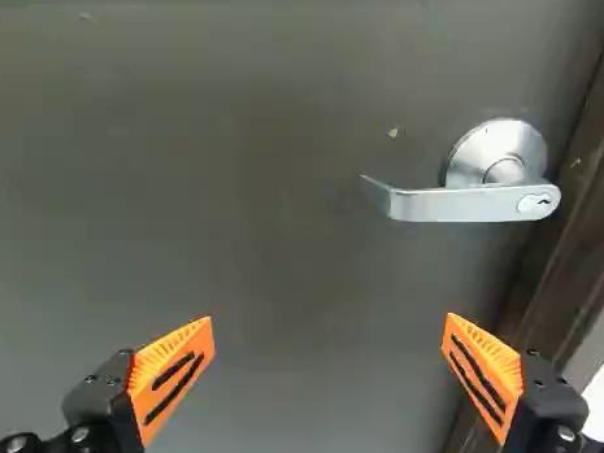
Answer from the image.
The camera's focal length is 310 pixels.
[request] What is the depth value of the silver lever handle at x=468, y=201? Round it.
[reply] 0.21 m
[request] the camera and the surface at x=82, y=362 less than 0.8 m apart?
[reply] yes
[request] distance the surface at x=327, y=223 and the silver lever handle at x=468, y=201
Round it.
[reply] 0.13 m
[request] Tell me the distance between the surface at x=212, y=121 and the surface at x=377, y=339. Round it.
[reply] 0.29 m
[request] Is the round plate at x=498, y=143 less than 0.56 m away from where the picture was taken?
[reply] yes
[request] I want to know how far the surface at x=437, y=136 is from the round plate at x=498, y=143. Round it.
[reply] 0.05 m
